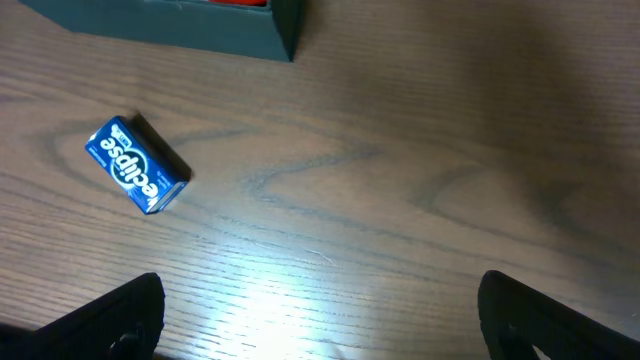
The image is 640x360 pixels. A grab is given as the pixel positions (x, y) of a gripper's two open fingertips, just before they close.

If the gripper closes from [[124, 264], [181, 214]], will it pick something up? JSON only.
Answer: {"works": false, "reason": "misses"}

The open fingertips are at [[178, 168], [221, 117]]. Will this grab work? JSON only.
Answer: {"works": false, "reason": "finger_hits_object"}

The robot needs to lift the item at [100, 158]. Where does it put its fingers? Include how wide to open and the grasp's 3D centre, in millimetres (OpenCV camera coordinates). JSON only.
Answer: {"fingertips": [[119, 189], [168, 141]], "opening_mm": 58, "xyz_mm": [-145, -11, 270]}

